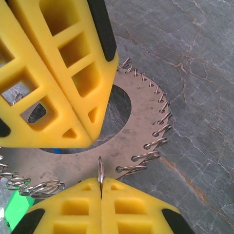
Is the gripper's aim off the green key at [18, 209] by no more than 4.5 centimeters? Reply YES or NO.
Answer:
NO
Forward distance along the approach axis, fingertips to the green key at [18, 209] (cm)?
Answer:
roughly 3.3 centimeters
